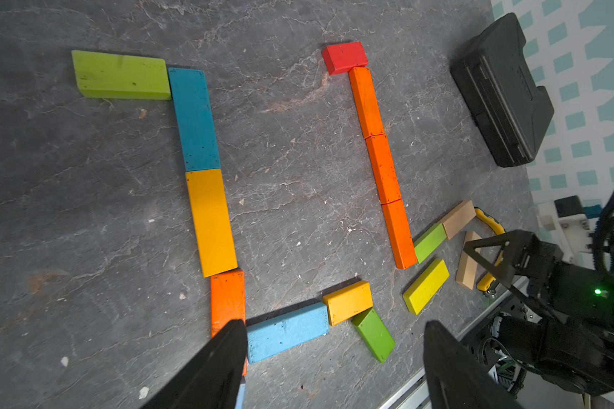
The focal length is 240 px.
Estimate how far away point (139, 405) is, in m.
0.193
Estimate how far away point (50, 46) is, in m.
0.188
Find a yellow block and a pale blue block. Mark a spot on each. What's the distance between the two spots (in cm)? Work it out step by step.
Yellow block: pixel (205, 181), depth ~ 22.0 cm
Pale blue block: pixel (283, 332), depth ~ 24.2 cm
Difference across the image ~ 15.6 cm
Depth difference = 24.2 - 22.0 = 2.2 cm
Total distance = sqrt(difference across the image**2 + depth difference**2) = sqrt(15.6**2 + 2.2**2) = 15.8 cm
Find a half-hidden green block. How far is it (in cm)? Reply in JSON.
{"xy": [109, 76], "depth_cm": 19.3}
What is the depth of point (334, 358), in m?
0.280
